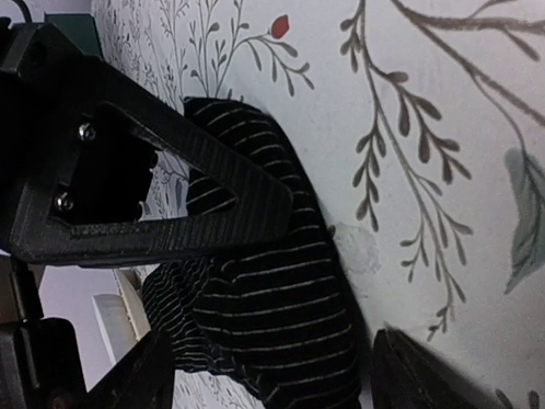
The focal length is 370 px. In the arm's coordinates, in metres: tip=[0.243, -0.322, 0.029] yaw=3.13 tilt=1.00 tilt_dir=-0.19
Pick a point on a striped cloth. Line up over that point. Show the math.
Striped cloth: at (261, 315)
Going straight down, the gripper lands at: (275, 349)
Offset right in the picture: about -0.009 m
Offset up in the picture: about 0.006 m
Picture right, in the arm's axes = (cos(yaw), sin(yaw)) = (cos(3.13), sin(3.13)) = (-1.000, 0.012)
Picture up, in the arm's axes = (-sin(yaw), cos(yaw)) = (-0.012, -1.000)
Move = offset right * picture right + offset up * picture up = -0.009 * (-1.000, 0.012) + 0.006 * (-0.012, -1.000) = (0.009, -0.006) m
New position = tip + move = (0.243, -0.322) + (0.009, -0.006) = (0.252, -0.328) m
Distance to move = sqrt(0.009^2 + (-0.006)^2) = 0.011 m
Lined up to begin with (within 0.02 m)? 0.011 < 0.02, so yes
